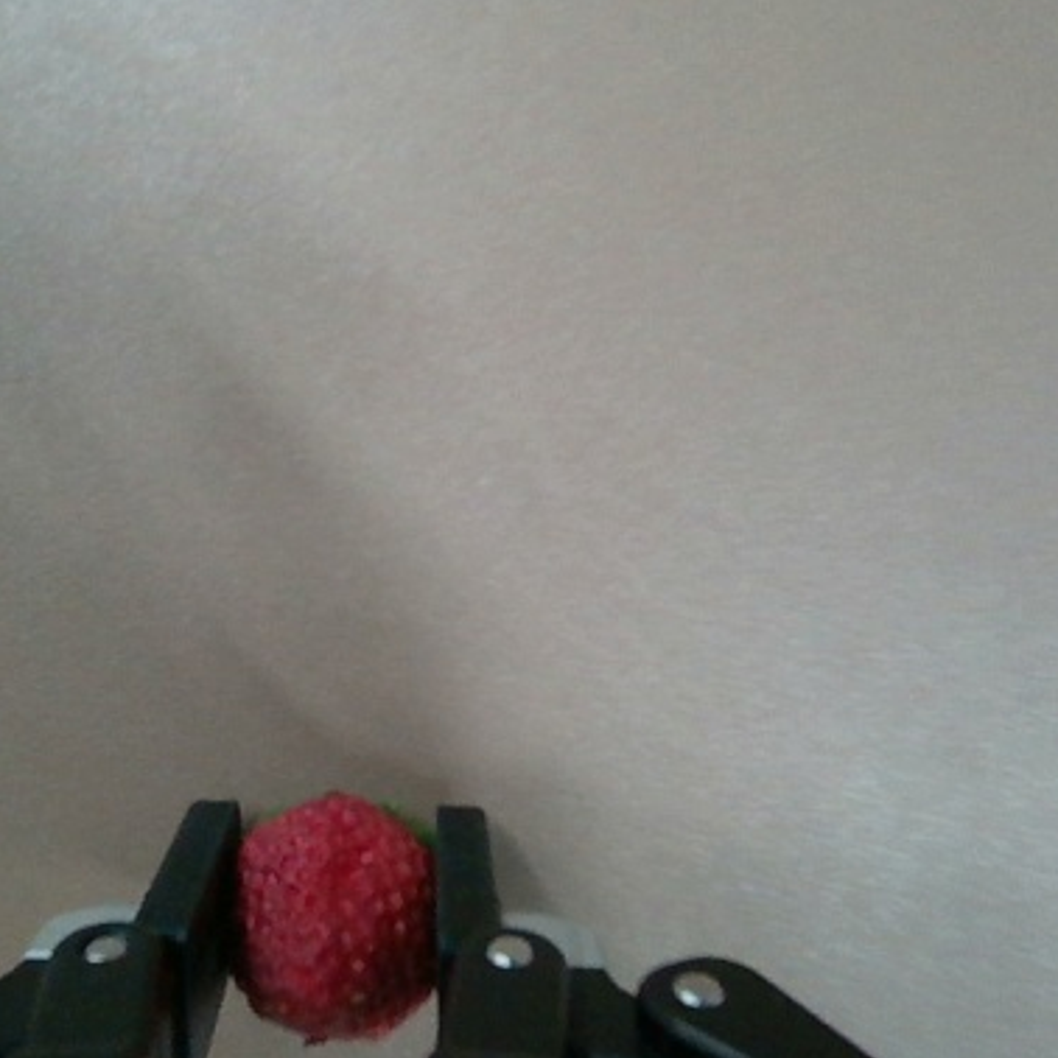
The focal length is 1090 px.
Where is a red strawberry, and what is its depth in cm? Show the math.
Location: (334, 961)
Opposite edges: (335, 793), (335, 1037)
Span in the image = 1037 - 793 = 244 px
True span ~ 3.1 cm
Distance from the camera = focal length * true span / span in the image = 1090 * 3.1 / 244 = 13.8 cm
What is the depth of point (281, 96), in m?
0.160
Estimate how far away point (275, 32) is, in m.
0.160
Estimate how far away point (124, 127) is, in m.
0.161
